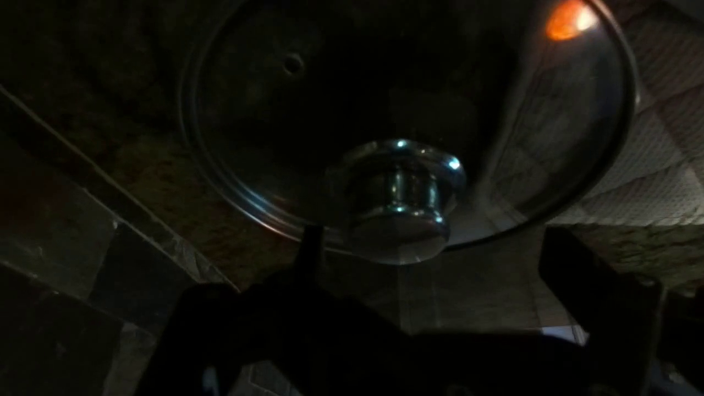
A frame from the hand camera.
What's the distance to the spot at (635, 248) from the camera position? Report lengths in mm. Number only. 289
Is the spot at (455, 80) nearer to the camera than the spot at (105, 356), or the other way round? spot at (455, 80)
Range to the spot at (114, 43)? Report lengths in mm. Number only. 156
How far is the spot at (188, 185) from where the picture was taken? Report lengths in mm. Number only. 231
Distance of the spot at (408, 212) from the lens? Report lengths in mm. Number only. 160
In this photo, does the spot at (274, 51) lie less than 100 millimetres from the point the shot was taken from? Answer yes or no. no
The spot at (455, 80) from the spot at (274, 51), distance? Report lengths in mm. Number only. 73
